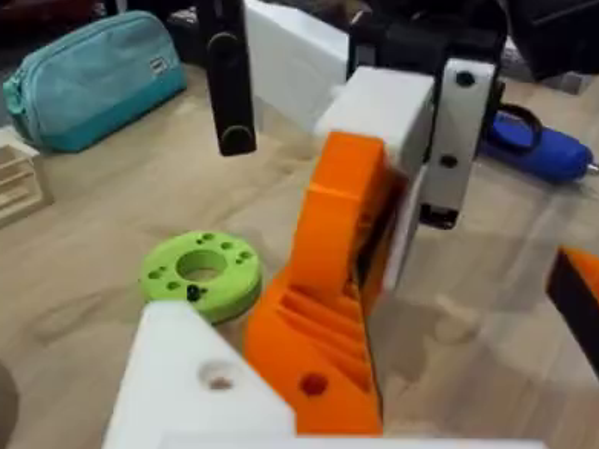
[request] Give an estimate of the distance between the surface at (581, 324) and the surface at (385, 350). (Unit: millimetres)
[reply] 233 millimetres
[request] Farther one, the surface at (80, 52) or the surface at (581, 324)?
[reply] the surface at (80, 52)
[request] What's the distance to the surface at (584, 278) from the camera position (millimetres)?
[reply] 152 millimetres
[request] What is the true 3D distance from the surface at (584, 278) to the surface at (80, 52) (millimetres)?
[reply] 562 millimetres
